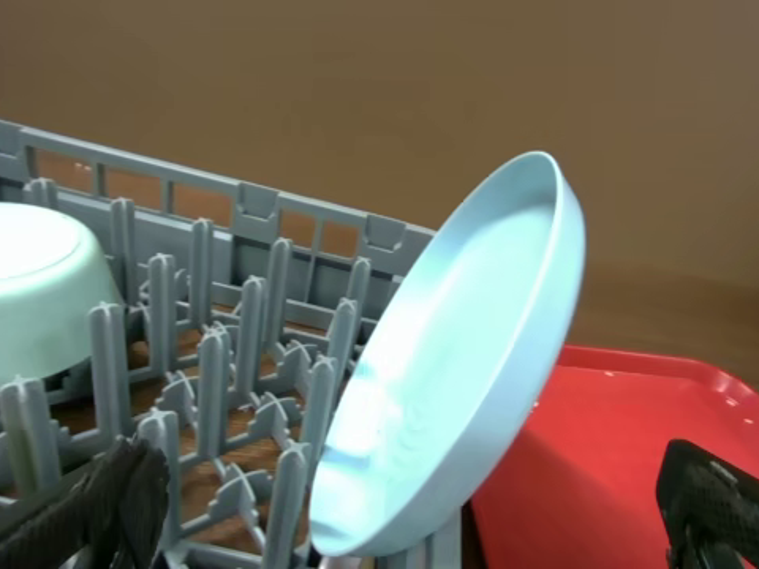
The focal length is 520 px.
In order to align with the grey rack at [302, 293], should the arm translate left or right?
left
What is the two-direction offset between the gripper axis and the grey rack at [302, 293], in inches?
left: 3.6, down: 4.7
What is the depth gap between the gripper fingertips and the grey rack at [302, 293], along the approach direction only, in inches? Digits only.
12.1
